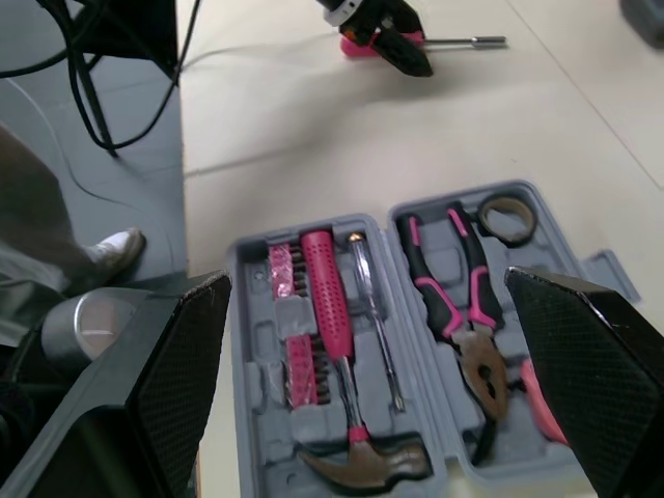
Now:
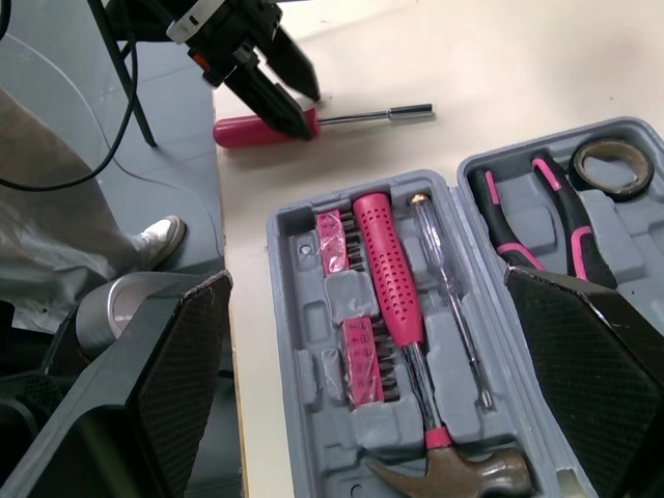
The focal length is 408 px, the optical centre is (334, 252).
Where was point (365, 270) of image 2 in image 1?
[308, 295]
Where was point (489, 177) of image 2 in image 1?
[412, 222]
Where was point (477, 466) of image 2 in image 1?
[387, 456]
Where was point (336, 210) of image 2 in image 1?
[287, 243]
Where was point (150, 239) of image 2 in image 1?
[108, 250]
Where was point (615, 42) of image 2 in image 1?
[520, 114]
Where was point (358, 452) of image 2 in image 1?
[294, 447]
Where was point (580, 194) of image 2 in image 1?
[481, 240]
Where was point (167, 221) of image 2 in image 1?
[126, 233]
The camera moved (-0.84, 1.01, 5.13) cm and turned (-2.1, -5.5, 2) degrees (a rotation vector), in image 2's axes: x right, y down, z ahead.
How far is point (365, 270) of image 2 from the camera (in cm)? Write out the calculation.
Same point in image 1: (308, 295)
Lens distortion: small
With the camera's turn undone = (308, 295) rotated by (2.1, 5.5, -2) degrees = (348, 280)
Parallax in x = 348 - 365 = -17 px
Pixels from centre = 348 - 334 = 14 px
Depth = (focal length * move right - pixels from centre * move ahead) / parallax = (408 * (-0.84) - 14 * 5.13) / (-17) = (-342.72 - 71.82) / (-17) = -414.54 / (-17) = 24.4 cm
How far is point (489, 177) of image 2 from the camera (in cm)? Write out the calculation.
Same point in image 1: (412, 222)
Lens distortion: small
With the camera's turn undone = (412, 222) rotated by (2.1, 5.5, -2) degrees = (452, 203)
Parallax in x = 452 - 489 = -37 px
Pixels from centre = 452 - 334 = 118 px
Depth = (focal length * move right - pixels from centre * move ahead) / parallax = (408 * (-0.84) - 118 * 5.13) / (-37) = (-342.72 - 605.34) / (-37) = -948.06 / (-37) = 25.6 cm
